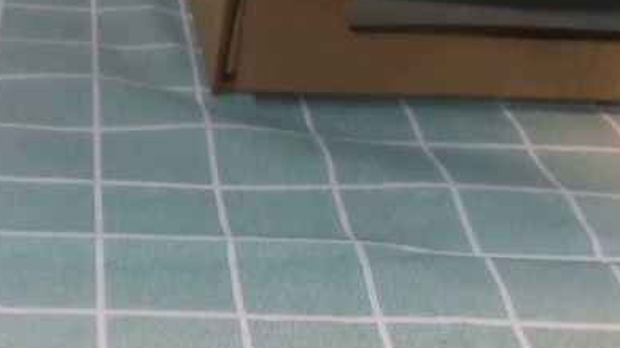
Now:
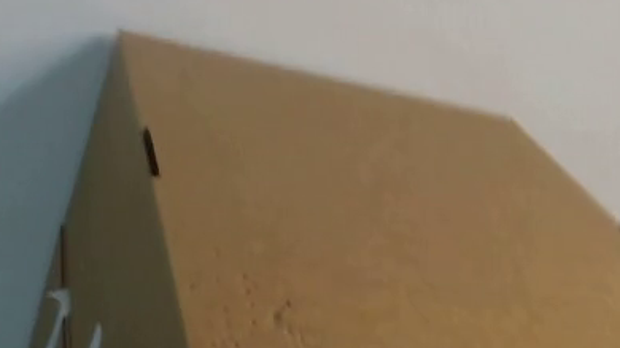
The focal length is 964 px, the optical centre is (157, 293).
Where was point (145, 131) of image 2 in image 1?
out of view
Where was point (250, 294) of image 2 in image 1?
out of view
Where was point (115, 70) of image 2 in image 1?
out of view
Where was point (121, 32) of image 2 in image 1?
out of view
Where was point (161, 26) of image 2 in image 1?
out of view
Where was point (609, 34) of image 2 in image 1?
out of view
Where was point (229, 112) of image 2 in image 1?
out of view
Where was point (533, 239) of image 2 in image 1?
out of view
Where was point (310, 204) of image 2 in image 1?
out of view
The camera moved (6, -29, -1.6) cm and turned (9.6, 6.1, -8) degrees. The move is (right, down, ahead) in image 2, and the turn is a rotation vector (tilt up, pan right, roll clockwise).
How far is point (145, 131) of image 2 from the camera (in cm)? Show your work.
Match in image 1: out of view, so can't triangulate
Depth ≈ 46.4 cm
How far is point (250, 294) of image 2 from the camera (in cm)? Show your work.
Match in image 1: out of view, so can't triangulate
Depth ≈ 35.7 cm
